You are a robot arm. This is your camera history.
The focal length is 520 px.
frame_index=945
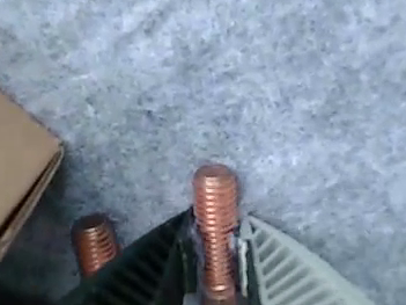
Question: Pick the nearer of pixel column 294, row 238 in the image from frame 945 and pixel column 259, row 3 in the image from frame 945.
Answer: pixel column 259, row 3 in the image from frame 945

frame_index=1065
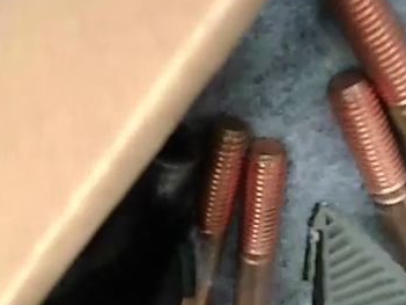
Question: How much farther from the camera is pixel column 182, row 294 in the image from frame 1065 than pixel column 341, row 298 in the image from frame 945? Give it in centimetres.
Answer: 2.7 centimetres

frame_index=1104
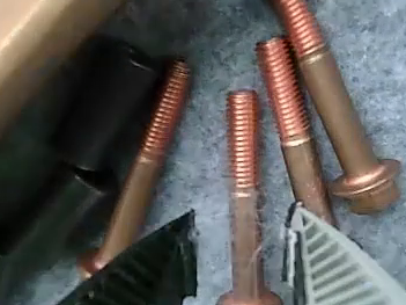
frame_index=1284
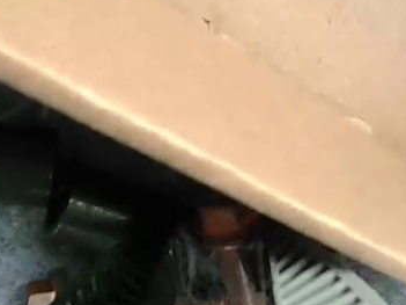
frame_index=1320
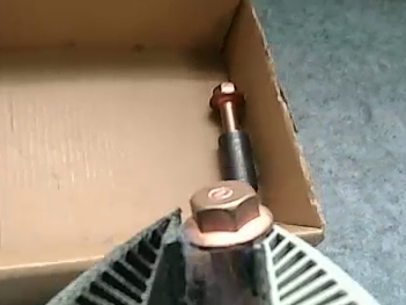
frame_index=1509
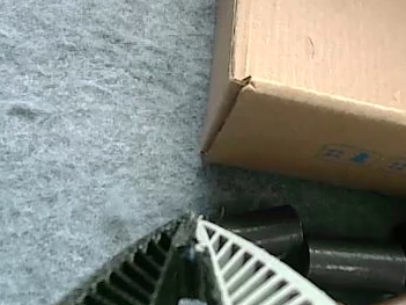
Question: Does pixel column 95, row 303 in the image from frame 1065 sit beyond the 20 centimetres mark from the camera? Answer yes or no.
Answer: no

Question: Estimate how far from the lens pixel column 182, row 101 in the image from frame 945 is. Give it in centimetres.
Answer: 10.8 centimetres

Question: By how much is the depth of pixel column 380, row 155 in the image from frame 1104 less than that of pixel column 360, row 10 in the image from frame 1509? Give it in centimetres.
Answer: 7.4 centimetres

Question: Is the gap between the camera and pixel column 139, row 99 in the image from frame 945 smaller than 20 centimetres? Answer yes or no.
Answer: yes

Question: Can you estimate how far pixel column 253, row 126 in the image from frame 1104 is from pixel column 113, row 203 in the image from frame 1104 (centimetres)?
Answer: 4.9 centimetres

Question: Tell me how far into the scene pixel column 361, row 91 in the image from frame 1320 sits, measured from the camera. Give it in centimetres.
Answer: 34.7 centimetres

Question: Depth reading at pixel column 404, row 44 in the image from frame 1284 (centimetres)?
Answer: 13.3 centimetres

